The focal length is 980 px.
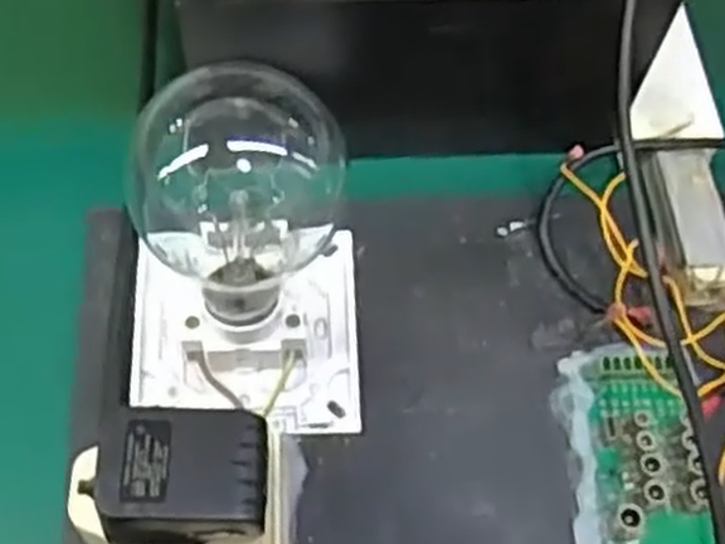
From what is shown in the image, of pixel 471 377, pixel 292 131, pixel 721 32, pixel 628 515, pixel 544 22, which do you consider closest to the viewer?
pixel 292 131

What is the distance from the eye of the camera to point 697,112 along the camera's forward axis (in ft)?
1.394

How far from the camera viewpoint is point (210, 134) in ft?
0.926

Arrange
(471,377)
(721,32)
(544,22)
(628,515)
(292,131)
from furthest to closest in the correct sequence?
(721,32), (544,22), (471,377), (628,515), (292,131)

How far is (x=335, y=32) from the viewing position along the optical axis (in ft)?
1.456

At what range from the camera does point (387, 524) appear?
357 mm

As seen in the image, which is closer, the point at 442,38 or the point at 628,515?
the point at 628,515

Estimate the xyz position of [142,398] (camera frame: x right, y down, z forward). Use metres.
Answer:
(-0.085, 0.049, 0.371)

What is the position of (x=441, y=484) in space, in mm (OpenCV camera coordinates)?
(29, 79, 365)

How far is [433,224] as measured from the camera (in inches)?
16.52

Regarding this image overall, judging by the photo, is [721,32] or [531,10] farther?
[721,32]

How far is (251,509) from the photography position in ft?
0.907

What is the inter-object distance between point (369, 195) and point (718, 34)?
764mm

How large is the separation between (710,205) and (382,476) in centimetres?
17.1

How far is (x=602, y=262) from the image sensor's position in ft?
1.343

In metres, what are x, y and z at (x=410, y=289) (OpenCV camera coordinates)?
(0.019, 0.007, 0.402)

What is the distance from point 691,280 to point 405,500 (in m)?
0.140

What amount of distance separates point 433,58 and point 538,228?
0.310ft

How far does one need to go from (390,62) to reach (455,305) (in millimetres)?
122

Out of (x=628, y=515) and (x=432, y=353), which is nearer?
(x=628, y=515)

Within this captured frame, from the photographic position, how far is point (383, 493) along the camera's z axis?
1.188 ft

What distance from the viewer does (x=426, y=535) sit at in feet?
1.164
